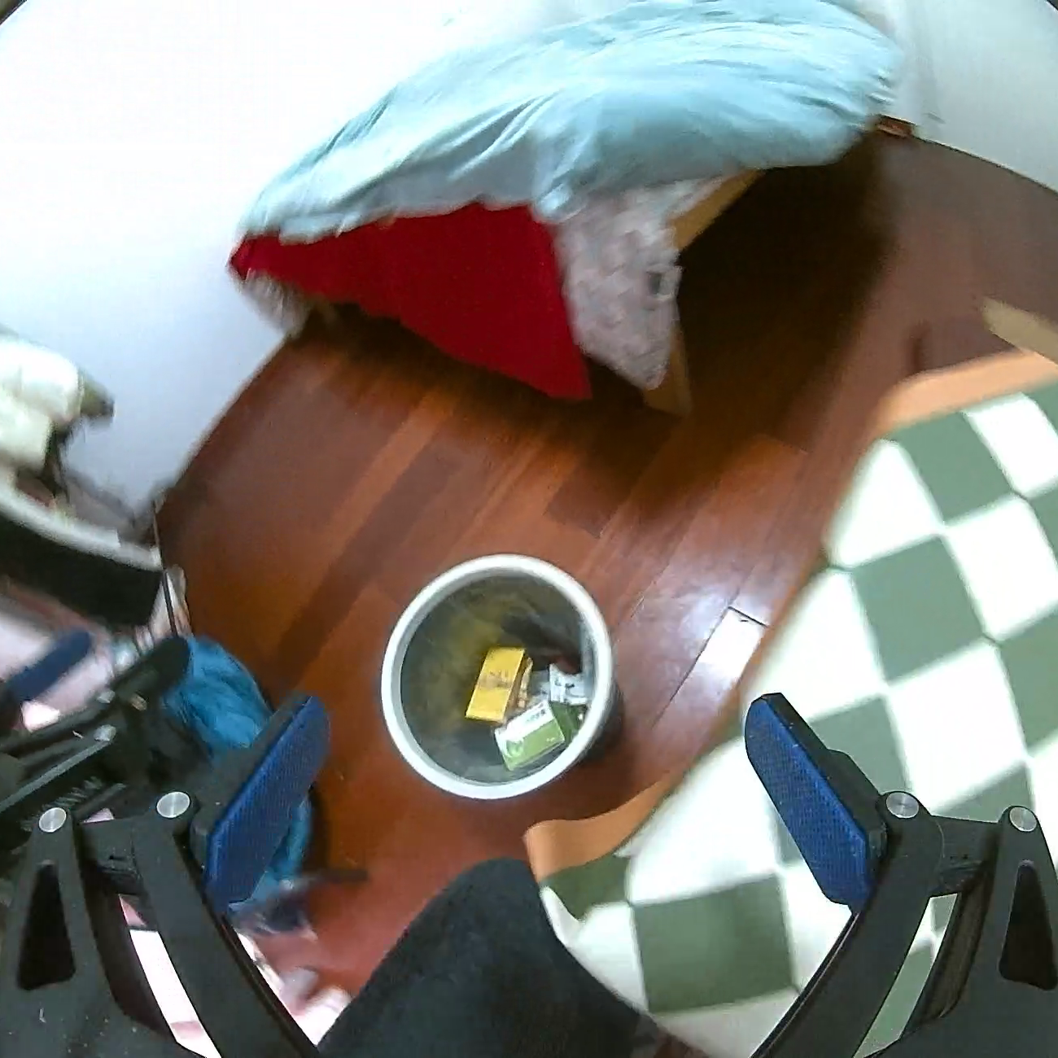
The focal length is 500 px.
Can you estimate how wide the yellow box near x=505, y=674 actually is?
That'd be about 6.4 cm.
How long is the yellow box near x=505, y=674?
I'd put the yellow box near x=505, y=674 at 10.0 cm.
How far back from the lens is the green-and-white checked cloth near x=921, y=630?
Somewhere near 22.1 cm.
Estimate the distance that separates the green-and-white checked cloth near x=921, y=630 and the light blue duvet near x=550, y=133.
They're about 55.1 cm apart.
